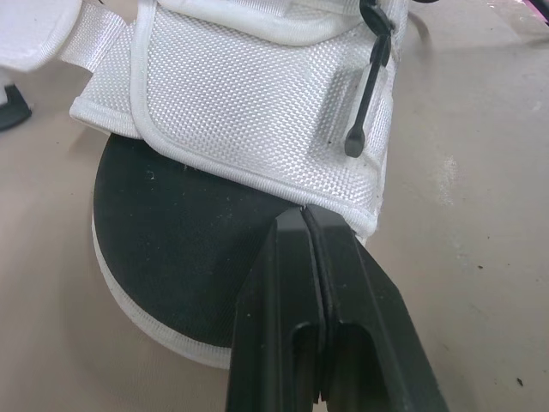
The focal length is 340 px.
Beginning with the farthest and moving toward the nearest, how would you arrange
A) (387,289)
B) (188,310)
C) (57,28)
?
(57,28)
(188,310)
(387,289)

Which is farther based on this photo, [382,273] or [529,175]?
[529,175]

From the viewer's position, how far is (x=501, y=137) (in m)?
0.14

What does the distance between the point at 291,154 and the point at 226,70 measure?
0.03 metres

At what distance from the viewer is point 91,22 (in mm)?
123

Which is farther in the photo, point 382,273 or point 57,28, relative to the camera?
point 57,28

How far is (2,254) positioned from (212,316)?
3.00 inches

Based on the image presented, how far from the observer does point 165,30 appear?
0.11 metres

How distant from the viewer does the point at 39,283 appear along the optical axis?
101 millimetres

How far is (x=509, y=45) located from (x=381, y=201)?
15.2 cm

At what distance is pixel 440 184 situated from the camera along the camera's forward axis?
12.4 cm

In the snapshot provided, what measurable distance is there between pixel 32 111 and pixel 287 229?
0.15 meters

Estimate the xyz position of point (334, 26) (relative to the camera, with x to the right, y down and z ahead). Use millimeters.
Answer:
(19, -58, 109)

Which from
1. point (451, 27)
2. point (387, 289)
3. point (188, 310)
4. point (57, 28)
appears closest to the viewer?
point (387, 289)

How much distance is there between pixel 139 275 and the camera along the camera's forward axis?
96mm

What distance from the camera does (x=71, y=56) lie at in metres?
0.12

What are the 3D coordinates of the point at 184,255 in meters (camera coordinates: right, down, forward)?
(-0.026, 0.014, 0.096)

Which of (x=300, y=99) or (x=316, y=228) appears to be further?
(x=300, y=99)

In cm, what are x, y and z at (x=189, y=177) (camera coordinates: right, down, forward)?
(-2.8, -0.9, 10.8)

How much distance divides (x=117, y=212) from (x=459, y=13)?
0.24m

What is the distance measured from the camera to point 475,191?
123 mm

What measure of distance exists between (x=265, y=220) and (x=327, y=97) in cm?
4.6

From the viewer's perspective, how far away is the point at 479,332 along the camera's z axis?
0.09m
